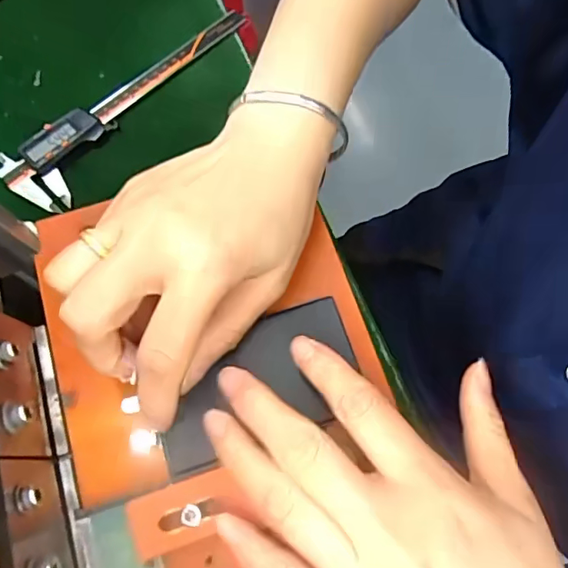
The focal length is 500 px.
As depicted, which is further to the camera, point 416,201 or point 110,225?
point 416,201

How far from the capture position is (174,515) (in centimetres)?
19.9

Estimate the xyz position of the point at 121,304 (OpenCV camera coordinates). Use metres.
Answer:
(-0.058, 0.008, 0.184)

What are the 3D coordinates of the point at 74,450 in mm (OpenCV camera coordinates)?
(-90, 72, 219)

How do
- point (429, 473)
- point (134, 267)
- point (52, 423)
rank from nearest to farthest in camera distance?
point (429, 473) < point (134, 267) < point (52, 423)

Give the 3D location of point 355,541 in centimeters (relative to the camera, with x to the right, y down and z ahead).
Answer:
(2.4, 8.5, 16.0)

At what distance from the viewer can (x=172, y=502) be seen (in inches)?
7.84

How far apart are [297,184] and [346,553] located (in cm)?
14.3

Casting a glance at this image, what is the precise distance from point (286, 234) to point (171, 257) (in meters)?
0.049

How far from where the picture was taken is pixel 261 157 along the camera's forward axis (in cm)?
21.6

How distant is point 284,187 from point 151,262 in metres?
0.063

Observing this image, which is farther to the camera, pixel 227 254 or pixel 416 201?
pixel 416 201

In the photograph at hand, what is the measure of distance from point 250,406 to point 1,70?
395mm

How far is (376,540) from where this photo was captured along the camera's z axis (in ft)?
0.514

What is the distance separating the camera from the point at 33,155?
1.271 feet

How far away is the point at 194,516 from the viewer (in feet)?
0.635

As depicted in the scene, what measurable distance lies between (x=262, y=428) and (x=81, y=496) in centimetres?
9.0

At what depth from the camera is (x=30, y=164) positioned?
0.389 metres

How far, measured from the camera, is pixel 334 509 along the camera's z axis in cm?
16.3

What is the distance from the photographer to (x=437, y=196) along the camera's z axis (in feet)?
1.660

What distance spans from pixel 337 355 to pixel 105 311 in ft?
0.289

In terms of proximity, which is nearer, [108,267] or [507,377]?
[108,267]

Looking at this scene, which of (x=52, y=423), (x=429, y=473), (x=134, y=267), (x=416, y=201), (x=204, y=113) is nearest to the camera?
(x=429, y=473)
